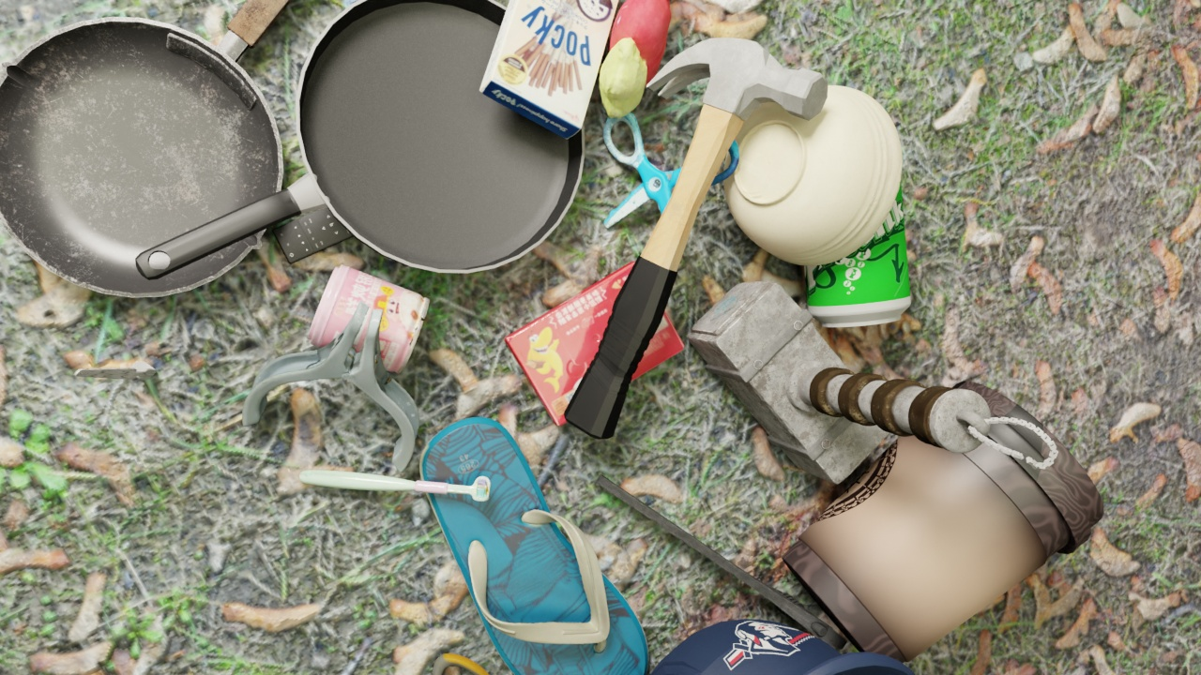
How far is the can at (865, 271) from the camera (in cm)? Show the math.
Edges: (898, 190), (898, 319)
Real size ≈ 11.4 cm
Size in pixels = 319 − 190 = 129 px
Focal length ≈ 860 px
Depth = focal length × real size / size in pixels = 860 × 11.4 / 129 = 76.0 cm
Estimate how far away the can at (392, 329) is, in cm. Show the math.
Edges: (318, 304), (417, 340)
Real size ≈ 8.3 cm
Size in pixels = √((417 − 318)² + (340 − 304)²) = 105 px
Depth = focal length × real size / size in pixels = 860 × 8.3 / 105 = 68.0 cm
